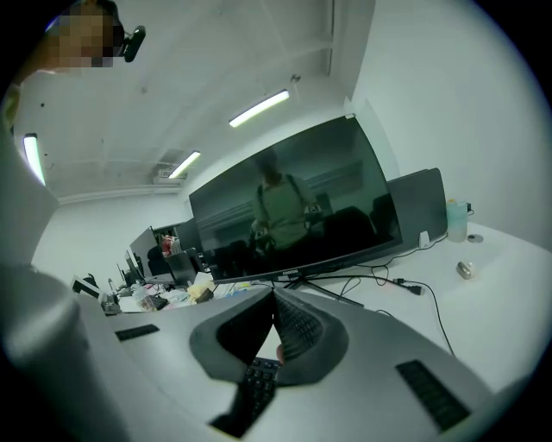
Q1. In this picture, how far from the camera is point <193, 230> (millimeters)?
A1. I'd estimate 920 millimeters.

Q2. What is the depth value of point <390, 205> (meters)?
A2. Depth: 0.252 meters.

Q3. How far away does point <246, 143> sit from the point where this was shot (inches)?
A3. Roughly 108.1 inches from the viewpoint.

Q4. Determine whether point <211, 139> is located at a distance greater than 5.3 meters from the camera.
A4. no

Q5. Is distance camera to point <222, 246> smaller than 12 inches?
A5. no

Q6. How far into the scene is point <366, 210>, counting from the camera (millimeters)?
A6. 272 millimeters.

